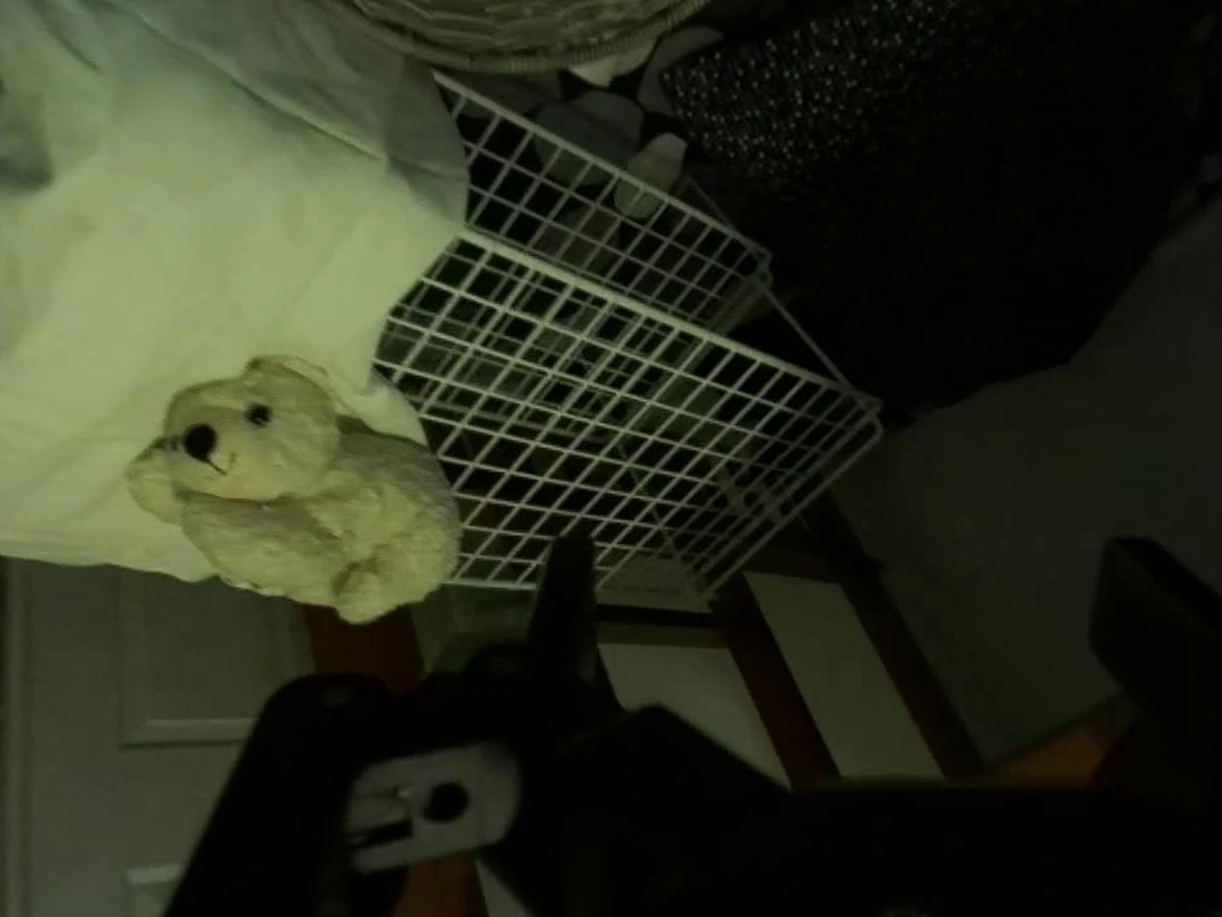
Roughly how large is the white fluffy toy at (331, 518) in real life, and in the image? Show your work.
True size ≈ 16.0 cm
Edges: (172, 400), (429, 591)
Apparent size = sqrt((429 - 172)^2 + (591 - 400)^2) = 320 px
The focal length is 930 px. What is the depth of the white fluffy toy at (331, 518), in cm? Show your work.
Distance from the camera = focal length * true size / apparent size = 930 * 16.0 / 320 = 46.5 cm
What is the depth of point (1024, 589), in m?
1.374
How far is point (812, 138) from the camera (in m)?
0.825
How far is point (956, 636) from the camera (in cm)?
145.1
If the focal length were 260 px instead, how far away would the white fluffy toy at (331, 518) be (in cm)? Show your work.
Distance from the camera = focal length * true size / apparent size = 260 * 16.0 / 320 = 13.0 cm
